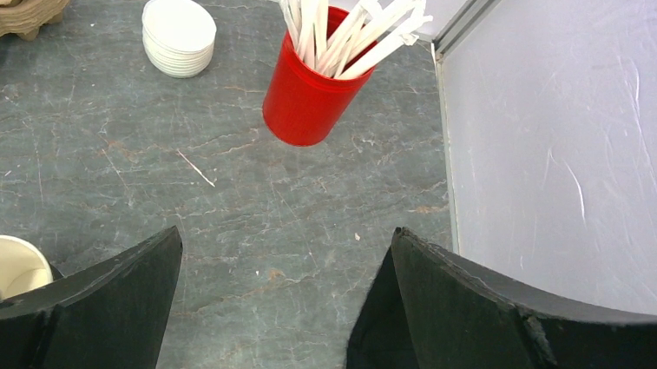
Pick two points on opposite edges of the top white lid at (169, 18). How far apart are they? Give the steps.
Physical size: about 9.3 cm
Edges: (144, 8), (214, 38)
Size in the image = sqrt((214 - 144)^2 + (38 - 8)^2) = 76 px
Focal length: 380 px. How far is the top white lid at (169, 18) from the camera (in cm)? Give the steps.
Distance = focal length * physical size / size in the image = 380 * 9.3 / 76 = 46.5 cm
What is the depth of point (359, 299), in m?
0.479
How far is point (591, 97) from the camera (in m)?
0.408
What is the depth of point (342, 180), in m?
0.530
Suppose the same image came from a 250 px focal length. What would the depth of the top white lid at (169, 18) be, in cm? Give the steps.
Distance = focal length * physical size / size in the image = 250 * 9.3 / 76 = 30.6 cm
